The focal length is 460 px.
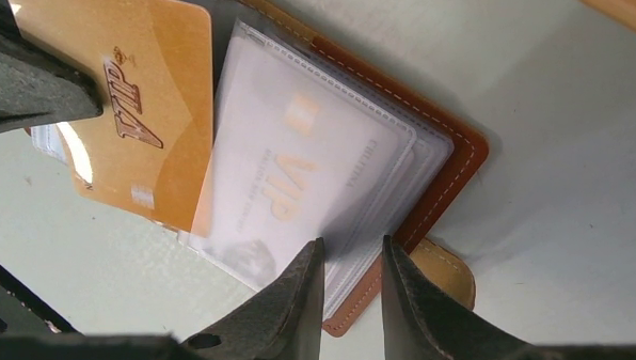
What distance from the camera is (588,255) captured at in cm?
12.9

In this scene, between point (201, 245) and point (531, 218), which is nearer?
point (531, 218)

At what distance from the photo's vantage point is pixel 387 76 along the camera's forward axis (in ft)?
0.419

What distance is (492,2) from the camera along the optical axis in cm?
10.9

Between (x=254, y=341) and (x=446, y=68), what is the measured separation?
8.6 cm

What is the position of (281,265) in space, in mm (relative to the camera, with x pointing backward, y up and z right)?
(-163, -30, -13)

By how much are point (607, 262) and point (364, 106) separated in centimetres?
8.5

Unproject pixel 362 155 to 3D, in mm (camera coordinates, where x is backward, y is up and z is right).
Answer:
(-128, 7, 13)

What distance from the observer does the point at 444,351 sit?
0.063 meters

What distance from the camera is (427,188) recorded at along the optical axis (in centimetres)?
13.5

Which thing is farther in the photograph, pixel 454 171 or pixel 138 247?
pixel 138 247

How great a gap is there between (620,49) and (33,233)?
26.5cm

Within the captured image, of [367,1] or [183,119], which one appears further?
[183,119]

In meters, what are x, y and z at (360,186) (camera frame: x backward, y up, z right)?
(-0.134, -0.002, 0.012)

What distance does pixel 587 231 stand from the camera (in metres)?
0.125

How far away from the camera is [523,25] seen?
0.356 ft

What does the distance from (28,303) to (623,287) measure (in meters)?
0.312

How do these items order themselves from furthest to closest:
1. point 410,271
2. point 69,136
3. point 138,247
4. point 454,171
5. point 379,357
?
point 138,247 > point 379,357 > point 69,136 > point 454,171 > point 410,271

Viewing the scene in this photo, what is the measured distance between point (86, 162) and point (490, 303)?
0.486 ft

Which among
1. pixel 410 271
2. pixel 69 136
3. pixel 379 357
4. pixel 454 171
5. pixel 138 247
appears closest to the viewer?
pixel 410 271

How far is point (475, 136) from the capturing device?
0.408 feet

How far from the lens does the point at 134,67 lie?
0.442 ft

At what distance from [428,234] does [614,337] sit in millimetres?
68
